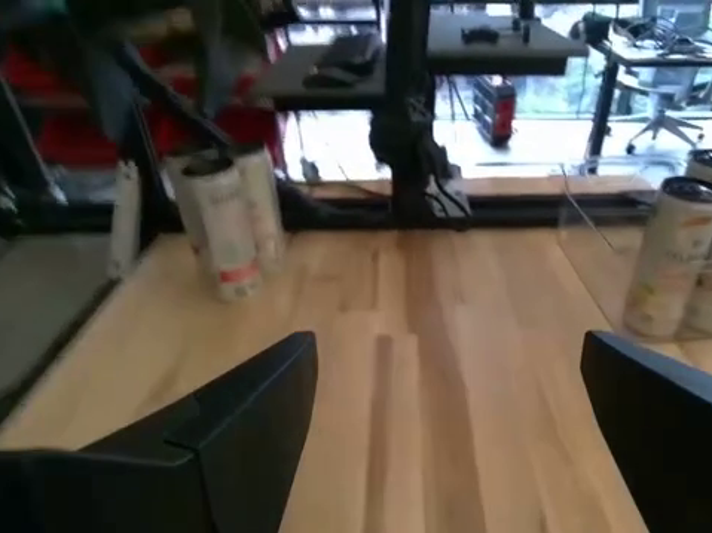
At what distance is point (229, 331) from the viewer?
53.5cm

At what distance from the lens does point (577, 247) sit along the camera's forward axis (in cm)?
60.6

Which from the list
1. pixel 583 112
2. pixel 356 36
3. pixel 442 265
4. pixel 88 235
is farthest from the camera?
pixel 583 112

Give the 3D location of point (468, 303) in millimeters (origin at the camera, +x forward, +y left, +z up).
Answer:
(545, -131, -43)

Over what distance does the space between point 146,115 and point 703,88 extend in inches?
136.22

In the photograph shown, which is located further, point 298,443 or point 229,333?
point 229,333

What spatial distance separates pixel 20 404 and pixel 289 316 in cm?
25.2

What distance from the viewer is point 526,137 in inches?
129.52

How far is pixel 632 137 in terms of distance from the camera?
119.84 inches

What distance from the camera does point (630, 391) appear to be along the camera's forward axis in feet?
0.266

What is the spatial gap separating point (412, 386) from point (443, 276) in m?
0.184

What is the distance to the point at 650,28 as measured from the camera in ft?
7.210

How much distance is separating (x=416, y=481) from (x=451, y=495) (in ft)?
0.091

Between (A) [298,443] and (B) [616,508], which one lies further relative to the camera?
(B) [616,508]

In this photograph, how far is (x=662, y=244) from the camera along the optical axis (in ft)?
1.385

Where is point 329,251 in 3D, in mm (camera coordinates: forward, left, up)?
(660, 34, 20)

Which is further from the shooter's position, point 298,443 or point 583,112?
point 583,112

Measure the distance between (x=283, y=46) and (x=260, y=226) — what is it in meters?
1.088

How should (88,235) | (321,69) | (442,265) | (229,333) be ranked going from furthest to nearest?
(321,69)
(88,235)
(442,265)
(229,333)

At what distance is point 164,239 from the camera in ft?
2.340

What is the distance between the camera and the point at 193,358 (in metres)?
0.504

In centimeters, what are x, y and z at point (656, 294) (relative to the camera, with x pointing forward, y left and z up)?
(44.7, -29.7, -2.8)

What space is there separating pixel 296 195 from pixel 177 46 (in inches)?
13.90
